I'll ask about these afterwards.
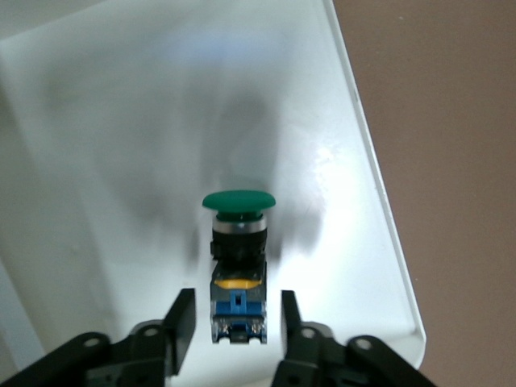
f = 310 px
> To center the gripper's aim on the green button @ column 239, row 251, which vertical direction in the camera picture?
up
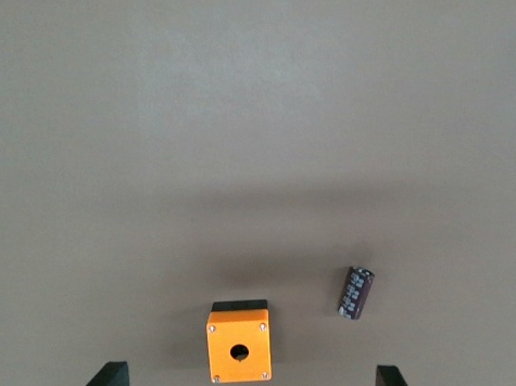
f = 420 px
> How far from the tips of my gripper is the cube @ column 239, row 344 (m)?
roughly 0.351 m
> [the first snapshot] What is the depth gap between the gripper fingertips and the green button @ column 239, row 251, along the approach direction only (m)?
roughly 0.020 m
